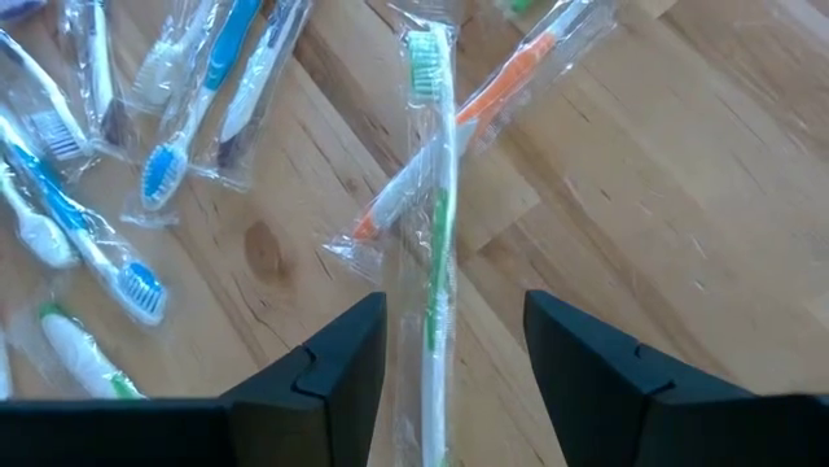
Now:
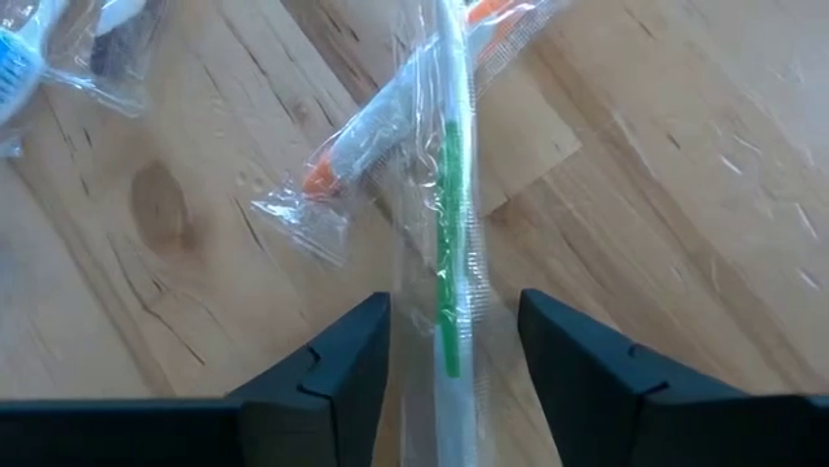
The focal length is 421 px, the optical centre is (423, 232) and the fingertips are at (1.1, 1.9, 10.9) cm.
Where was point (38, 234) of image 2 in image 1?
[188, 272]
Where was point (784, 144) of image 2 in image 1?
[680, 193]
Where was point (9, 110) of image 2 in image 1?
[170, 194]
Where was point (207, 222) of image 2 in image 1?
[294, 261]
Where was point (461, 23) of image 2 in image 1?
[452, 124]
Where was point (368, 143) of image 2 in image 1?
[395, 205]
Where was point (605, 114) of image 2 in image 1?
[557, 178]
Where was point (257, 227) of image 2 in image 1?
[326, 262]
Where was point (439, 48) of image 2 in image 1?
[436, 142]
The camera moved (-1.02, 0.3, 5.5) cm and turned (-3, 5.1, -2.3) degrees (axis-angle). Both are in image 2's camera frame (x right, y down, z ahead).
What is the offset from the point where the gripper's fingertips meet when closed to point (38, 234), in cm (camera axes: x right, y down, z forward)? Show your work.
Same point in image 1: (188, 272)
Lens distortion: small
Corrected for the turn = (188, 272) rotated by (3, -5.1, 2.3) degrees = (136, 241)
Shift in x = 136 - 38 = 98 px
Pixels from centre = 136 - 423 = -287 px
Depth = (focal length * move right - pixels from centre * move ahead) / shift = (421 * (-1.02) - (-287) * 5.5) / 98 = (-429.42 - (-1578.5)) / 98 = 1149.08 / 98 = 11.7 cm
Right of the camera: about -10.9 cm
Down from the camera: about 0.1 cm
Offset = (right, down, depth) - fingertips = (-10.9, 0.1, 11.7) - (1.1, 1.9, 10.9) = (-12.0, -1.8, 0.8) cm
Would closing now pinch that exact spot? no
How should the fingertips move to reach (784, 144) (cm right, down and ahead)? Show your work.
Same point in image 1: (680, 193)
Lens distortion: small
Corrected for the turn = (680, 193) rotated by (3, -5.1, 2.3) degrees = (634, 182)
Shift in x = 634 - 784 = -150 px
Pixels from centre = 634 - 423 = 211 px
Depth = (focal length * move right - pixels from centre * move ahead) / shift = (421 * (-1.02) - 211 * 5.5) / (-150) = (-429.42 - 1160.5) / (-150) = -1589.92 / (-150) = 10.6 cm
Right of the camera = (x - centre x) * depth / focal length = (784 - 423) * 10.6 / 421 = 9.1 cm
Down from the camera = (y - centre y) * depth / focal length = (144 - 232) * 10.6 / 421 = -2.2 cm
Offset = (right, down, depth) - fingertips = (9.1, -2.2, 10.6) - (1.1, 1.9, 10.9) = (8.0, -4.1, -0.3) cm
Would closing now pinch that exact spot? no
